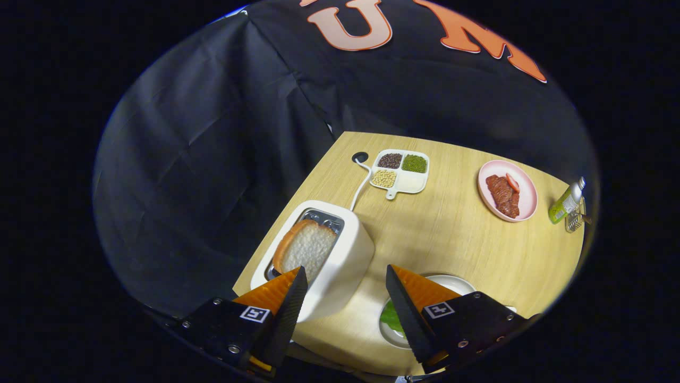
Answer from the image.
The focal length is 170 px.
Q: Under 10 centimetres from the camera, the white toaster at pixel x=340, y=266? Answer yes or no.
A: no
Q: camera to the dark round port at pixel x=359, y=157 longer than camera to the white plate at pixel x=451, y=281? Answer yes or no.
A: yes
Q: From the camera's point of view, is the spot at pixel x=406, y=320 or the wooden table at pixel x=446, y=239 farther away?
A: wooden table at pixel x=446, y=239
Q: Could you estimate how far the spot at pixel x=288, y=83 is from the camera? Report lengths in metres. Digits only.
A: 0.630
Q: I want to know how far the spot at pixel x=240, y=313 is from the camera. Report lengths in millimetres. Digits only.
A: 56
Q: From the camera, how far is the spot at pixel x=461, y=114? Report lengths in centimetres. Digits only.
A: 42.5
